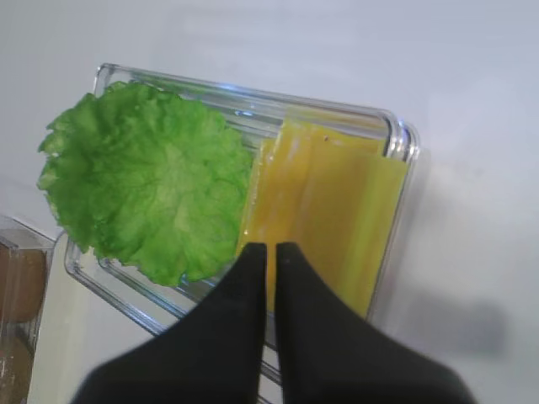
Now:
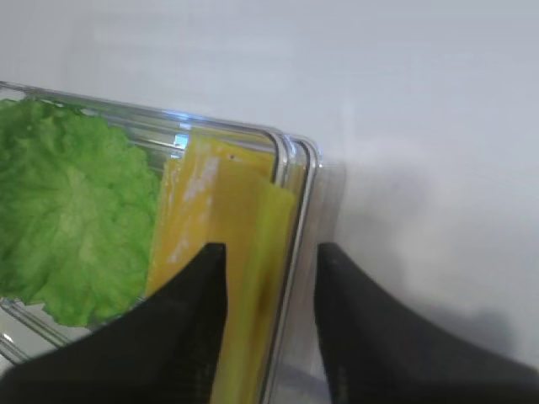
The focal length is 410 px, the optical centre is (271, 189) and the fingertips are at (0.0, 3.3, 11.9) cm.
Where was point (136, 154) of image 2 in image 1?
[231, 135]
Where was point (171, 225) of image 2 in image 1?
[264, 198]
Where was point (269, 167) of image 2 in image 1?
[378, 146]
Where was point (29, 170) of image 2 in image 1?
[133, 145]
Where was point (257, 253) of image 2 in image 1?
[362, 229]
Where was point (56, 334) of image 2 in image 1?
[150, 291]
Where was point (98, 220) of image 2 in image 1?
[192, 192]
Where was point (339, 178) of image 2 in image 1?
[425, 165]
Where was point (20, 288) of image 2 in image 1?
[119, 249]
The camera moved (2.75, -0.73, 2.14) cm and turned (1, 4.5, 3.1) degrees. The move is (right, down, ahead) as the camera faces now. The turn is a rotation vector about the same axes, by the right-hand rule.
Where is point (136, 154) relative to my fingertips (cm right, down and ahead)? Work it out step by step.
Same point in image 1: (231, 135)
Lens distortion: small
Corrected for the turn = (231, 135) rotated by (-1, -4.5, -3.1) degrees = (196, 145)
Shift in x = 196 - 136 = 60 px
Pixels from centre = 196 - 271 = -75 px
Depth = (focal length × move right - pixels from centre × move ahead) / shift = (410 × 2.75 - (-75) × 2.14) / 60 = (1127.5 - (-160.5)) / 60 = 1288 / 60 = 21.5 cm
Right of the camera = (x - centre x) × depth / focal length = (136 - 271) × 21.5 / 410 = -7.1 cm
Down from the camera = (y - centre y) × depth / focal length = (154 - 189) × 21.5 / 410 = -1.8 cm
From the fingertips = (right, down, depth) - fingertips = (-7.1, -1.8, 21.5) - (0.0, 3.3, 11.9) = (-7.1, -5.1, 9.6) cm
Between the fingers? no
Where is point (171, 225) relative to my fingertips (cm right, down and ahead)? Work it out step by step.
Same point in image 1: (264, 198)
Lens distortion: small
Corrected for the turn = (264, 198) rotated by (-1, -4.5, -3.1) degrees = (232, 206)
Shift in x = 232 - 171 = 61 px
Pixels from centre = 232 - 271 = -39 px
Depth = (focal length × move right - pixels from centre × move ahead) / shift = (410 × 2.75 - (-39) × 2.14) / 61 = (1127.5 - (-83.46)) / 61 = 1210.96 / 61 = 19.9 cm
Right of the camera = (x - centre x) × depth / focal length = (171 - 271) × 19.9 / 410 = -4.9 cm
Down from the camera = (y - centre y) × depth / focal length = (225 - 189) × 19.9 / 410 = 1.7 cm
From the fingertips = (right, down, depth) - fingertips = (-4.9, 1.7, 19.9) - (0.0, 3.3, 11.9) = (-4.9, -1.6, 8.0) cm
Between the fingers? no
